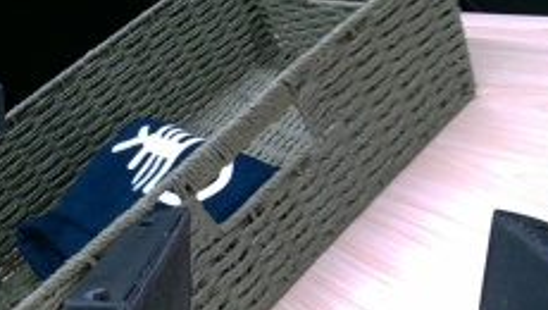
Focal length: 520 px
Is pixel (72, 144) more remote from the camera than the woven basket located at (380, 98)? Yep.
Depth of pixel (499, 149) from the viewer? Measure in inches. Around 13.9 inches.
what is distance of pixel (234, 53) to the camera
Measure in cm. Around 56.6 centimeters.
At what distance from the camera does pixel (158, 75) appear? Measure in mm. Around 520 millimeters.
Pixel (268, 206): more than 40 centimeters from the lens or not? Nope.
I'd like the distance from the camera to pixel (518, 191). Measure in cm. Around 32.1 centimeters.
